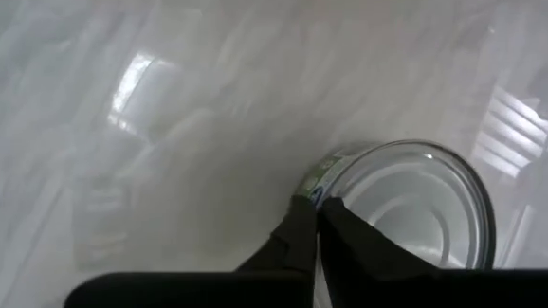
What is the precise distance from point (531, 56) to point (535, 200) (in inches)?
3.33

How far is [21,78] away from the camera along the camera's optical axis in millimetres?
111

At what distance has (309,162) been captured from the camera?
0.458 ft

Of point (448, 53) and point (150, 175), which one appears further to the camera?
point (448, 53)

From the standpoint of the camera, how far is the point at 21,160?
11.3 centimetres

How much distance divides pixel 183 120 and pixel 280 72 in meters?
0.046

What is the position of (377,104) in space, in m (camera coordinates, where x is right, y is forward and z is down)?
(0.050, 0.146, -0.024)

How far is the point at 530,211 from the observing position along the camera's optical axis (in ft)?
0.577

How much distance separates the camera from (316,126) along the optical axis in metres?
0.139

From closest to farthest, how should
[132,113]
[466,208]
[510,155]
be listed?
[132,113] < [466,208] < [510,155]

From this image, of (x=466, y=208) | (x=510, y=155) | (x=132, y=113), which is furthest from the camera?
(x=510, y=155)

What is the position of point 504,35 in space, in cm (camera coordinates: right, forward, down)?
(12.5, 16.1, -6.4)

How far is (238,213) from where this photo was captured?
0.439 feet

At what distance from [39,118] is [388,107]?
145 millimetres

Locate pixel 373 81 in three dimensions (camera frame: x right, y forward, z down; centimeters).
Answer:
(4.7, 14.4, -3.4)

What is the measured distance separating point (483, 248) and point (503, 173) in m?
0.049

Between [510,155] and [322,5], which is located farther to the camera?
[510,155]

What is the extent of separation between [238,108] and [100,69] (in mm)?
53

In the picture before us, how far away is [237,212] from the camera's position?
0.438 ft

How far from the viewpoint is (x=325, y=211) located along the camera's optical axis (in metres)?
0.090

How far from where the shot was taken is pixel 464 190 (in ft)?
0.458

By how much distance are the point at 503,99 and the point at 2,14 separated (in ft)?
0.747

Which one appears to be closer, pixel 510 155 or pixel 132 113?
pixel 132 113
